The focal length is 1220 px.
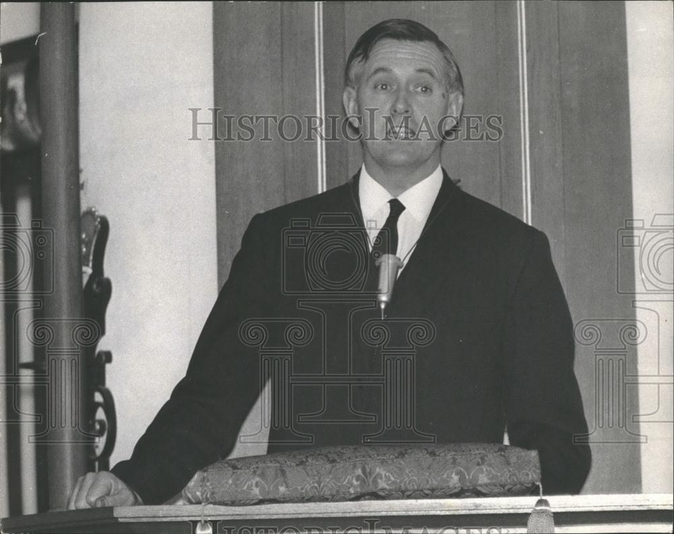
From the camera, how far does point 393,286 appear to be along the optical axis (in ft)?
14.7

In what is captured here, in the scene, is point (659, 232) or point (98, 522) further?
point (659, 232)

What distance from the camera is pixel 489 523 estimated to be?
3701 mm

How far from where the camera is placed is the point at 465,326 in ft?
14.5

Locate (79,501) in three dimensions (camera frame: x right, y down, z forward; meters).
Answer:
(-0.85, 0.77, 4.03)

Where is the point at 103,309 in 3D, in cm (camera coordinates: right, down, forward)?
(-87, 16, 455)

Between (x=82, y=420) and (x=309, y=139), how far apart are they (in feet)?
4.41

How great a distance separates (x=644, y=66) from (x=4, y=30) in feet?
8.03

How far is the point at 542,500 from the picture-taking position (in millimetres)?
3551

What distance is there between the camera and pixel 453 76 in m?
4.61

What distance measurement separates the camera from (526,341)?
4.42 meters

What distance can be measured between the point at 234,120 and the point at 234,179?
0.23 m

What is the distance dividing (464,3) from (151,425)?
1.99 meters

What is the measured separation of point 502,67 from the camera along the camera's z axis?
4641mm

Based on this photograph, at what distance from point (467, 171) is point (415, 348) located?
711 millimetres

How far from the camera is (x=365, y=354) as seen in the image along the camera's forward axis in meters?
4.43

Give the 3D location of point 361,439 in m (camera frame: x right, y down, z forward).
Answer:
(0.09, 0.61, 4.35)

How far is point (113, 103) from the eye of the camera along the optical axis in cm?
464

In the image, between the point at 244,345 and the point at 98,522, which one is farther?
the point at 244,345

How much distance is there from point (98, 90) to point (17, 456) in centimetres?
141
